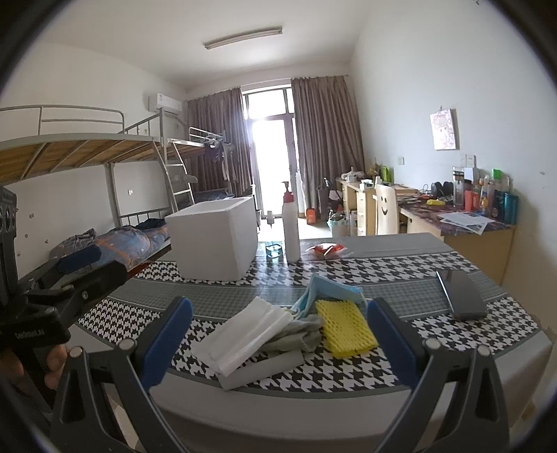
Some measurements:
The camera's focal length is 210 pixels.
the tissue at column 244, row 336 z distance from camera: 25.4 cm
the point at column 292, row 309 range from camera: 31.2 cm
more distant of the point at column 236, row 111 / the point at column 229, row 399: the point at column 236, row 111
